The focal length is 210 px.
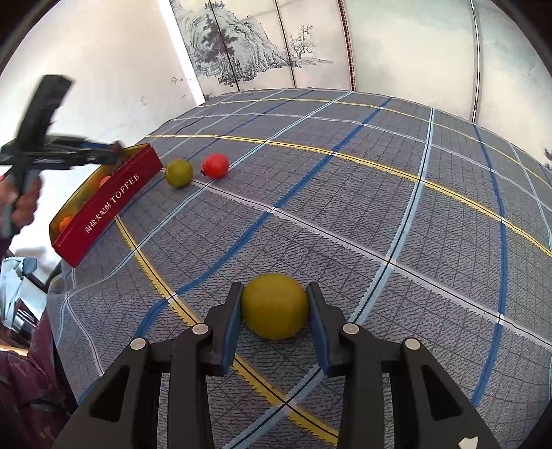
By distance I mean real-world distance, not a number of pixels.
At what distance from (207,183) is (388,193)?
0.653 feet

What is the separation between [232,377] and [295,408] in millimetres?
41

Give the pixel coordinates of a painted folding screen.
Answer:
(248, 44)

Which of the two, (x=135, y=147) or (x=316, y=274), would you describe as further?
(x=135, y=147)

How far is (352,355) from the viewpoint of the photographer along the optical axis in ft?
0.200

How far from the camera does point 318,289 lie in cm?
10.6

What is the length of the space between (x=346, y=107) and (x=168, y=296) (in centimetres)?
41.2

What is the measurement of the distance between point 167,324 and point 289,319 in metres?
0.095

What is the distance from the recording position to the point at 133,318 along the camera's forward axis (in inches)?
5.40

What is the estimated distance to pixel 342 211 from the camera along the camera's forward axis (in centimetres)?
16.8

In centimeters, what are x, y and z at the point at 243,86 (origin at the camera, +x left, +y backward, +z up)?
(21.8, -123.6, 105.1)

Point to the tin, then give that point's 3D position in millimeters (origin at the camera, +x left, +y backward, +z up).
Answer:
[107,203], at (247, -241, 45)

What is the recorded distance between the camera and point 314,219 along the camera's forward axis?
0.552ft

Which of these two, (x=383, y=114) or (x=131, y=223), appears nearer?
(x=131, y=223)

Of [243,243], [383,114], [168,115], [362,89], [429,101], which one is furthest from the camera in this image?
[168,115]

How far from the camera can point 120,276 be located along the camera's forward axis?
172 mm

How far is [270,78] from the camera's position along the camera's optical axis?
41.97 inches

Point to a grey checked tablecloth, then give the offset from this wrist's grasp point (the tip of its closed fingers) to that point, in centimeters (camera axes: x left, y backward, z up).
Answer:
(379, 207), offset (-8.7, -3.2, 5.9)

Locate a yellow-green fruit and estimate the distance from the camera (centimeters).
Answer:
[275,305], 9.5 centimeters

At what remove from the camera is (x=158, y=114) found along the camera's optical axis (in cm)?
141.2

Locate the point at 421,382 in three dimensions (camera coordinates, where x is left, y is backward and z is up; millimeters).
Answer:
(-46, -42, -46)
